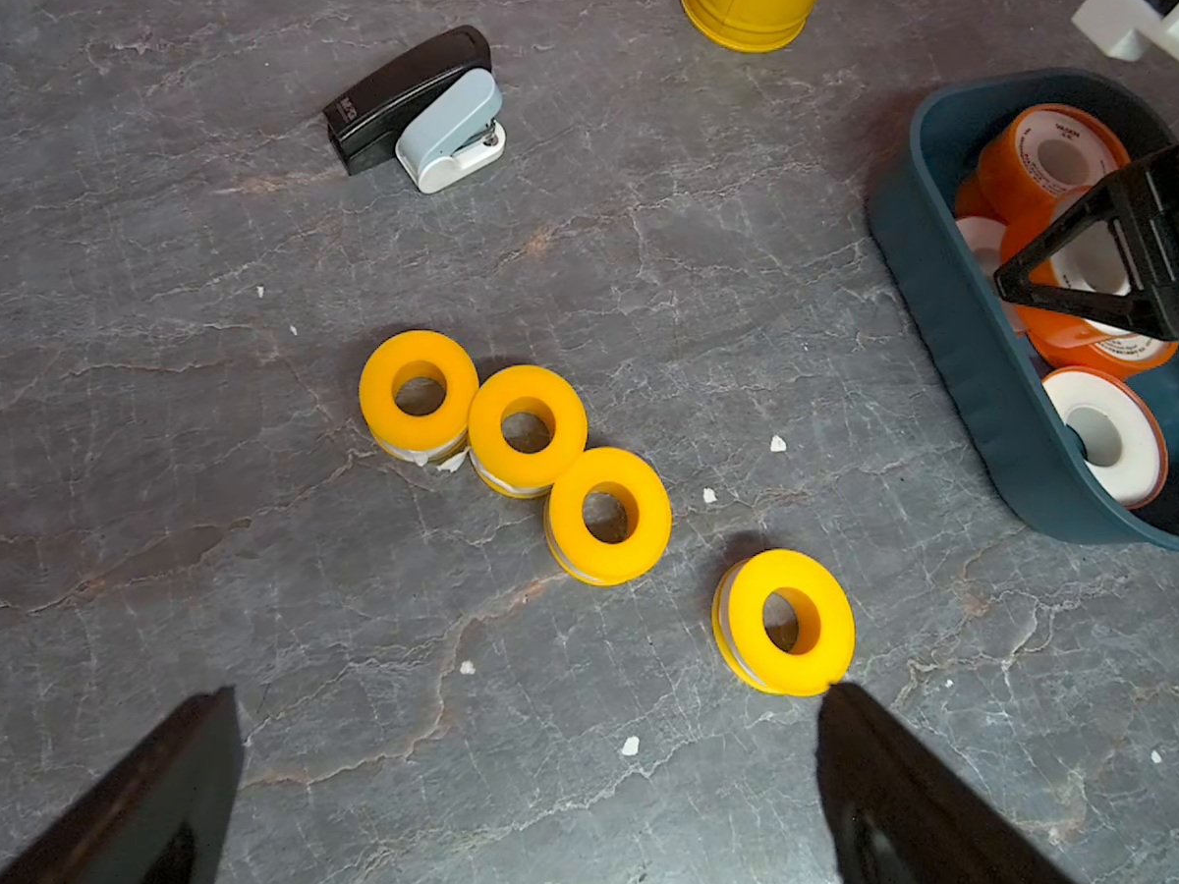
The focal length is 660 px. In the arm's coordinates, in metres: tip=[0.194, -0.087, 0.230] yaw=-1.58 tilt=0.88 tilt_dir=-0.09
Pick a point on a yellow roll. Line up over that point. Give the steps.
Yellow roll: at (605, 470)
Spot straight below the gripper: (478, 673)
Offset right in the image: about 0.057 m
Offset up in the image: about 0.083 m
Image right, in the arm's axes = (cos(yaw), sin(yaw)) = (cos(-1.58), sin(-1.58)) = (-0.009, -1.000)
Image up, in the arm's axes = (-sin(yaw), cos(yaw)) = (1.000, -0.009)
Move = offset right * image right + offset up * image up = 0.057 * (-0.009, -1.000) + 0.083 * (1.000, -0.009) = (0.082, -0.058) m
Goal = tip + move = (0.194, -0.087) + (0.082, -0.058) = (0.276, -0.145) m
Distance to move = sqrt(0.082^2 + (-0.058)^2) = 0.100 m
Lined up already (within 0.02 m)? 0.100 >= 0.02, so no
